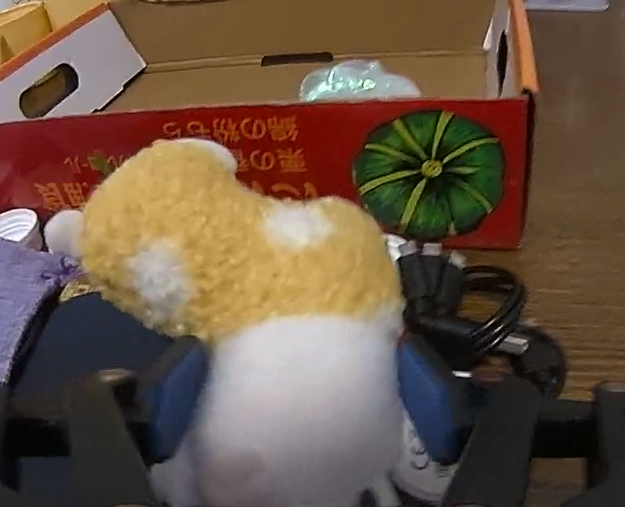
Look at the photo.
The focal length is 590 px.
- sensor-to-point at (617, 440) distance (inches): 2.9
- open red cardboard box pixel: (288, 148)
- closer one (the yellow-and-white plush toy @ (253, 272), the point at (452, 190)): yellow-and-white plush toy @ (253, 272)
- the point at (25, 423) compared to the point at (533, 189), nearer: point at (25, 423)
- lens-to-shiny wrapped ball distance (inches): 10.0
